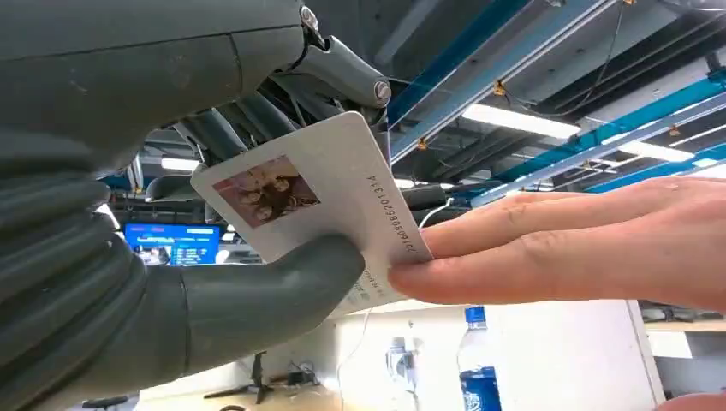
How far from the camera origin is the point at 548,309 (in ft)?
1.131

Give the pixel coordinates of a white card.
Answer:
(326, 184)
